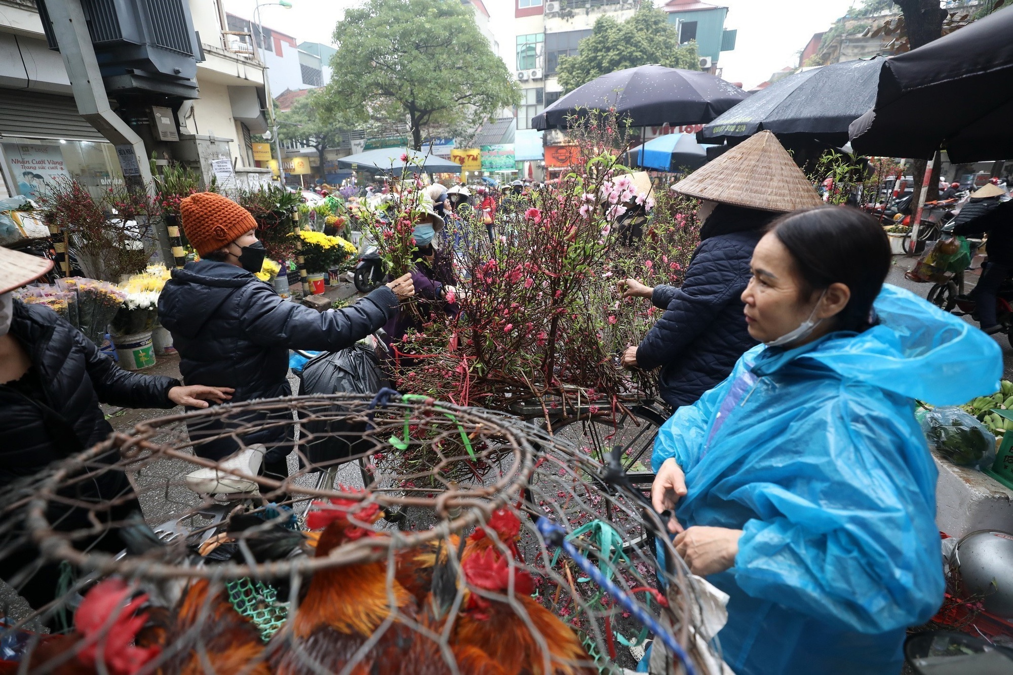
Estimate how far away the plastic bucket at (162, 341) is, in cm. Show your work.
Opposite edges: (157, 325), (166, 355)
Physical size ≈ 35.3 cm
Size in pixels = √((166 − 157)² + (355 − 325)²) = 31 px
Focal length ≈ 450 px
Distance = focal length × physical size ÷ size in pixels = 450 × 35.3 ÷ 31 = 512.4 cm
